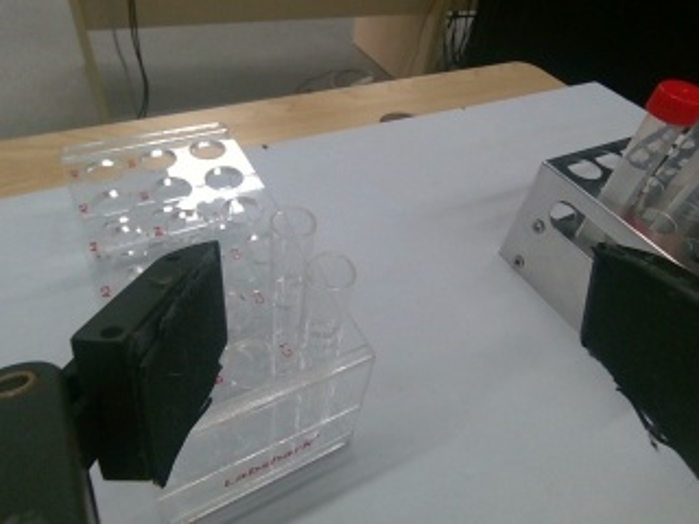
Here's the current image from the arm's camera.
Quick check: width of the red cap seen at x=678, y=101, in inches? Format: JSON
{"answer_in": 0.8}
